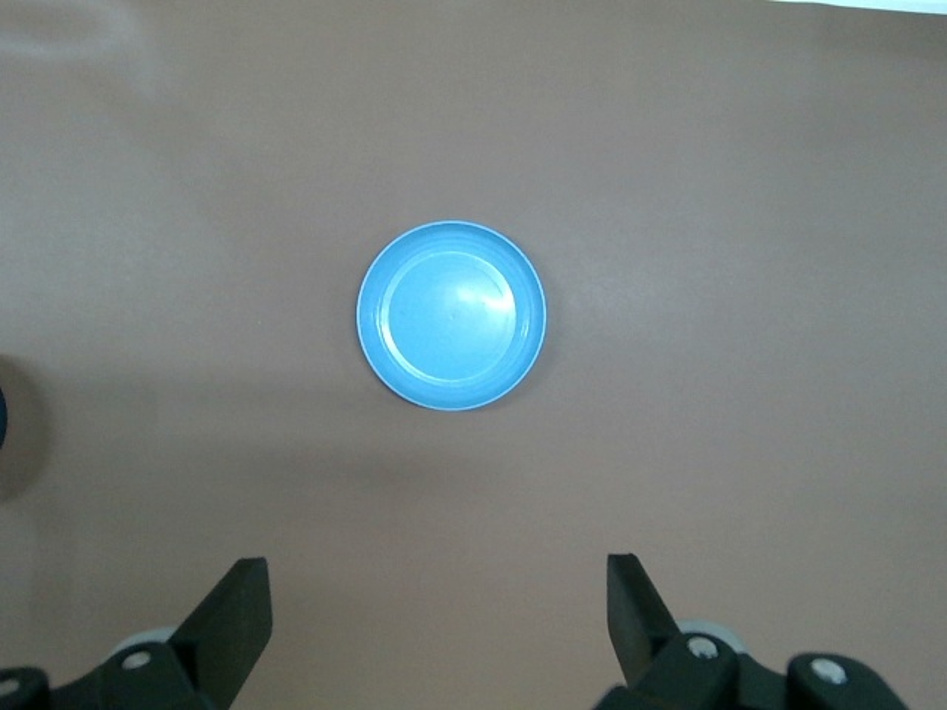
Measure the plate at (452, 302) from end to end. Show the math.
Actual size ~ 19.8 cm
Endpoints: (451, 221), (451, 410)
Size in pixels = 410 - 221 = 189 px
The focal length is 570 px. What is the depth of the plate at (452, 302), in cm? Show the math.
Depth = focal length * actual size / size in pixels = 570 * 19.8 / 189 = 59.7 cm
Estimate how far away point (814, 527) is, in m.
0.627
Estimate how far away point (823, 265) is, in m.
0.613
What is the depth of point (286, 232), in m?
0.616
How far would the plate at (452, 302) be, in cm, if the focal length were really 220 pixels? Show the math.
Depth = focal length * actual size / size in pixels = 220 * 19.8 / 189 = 23.0 cm
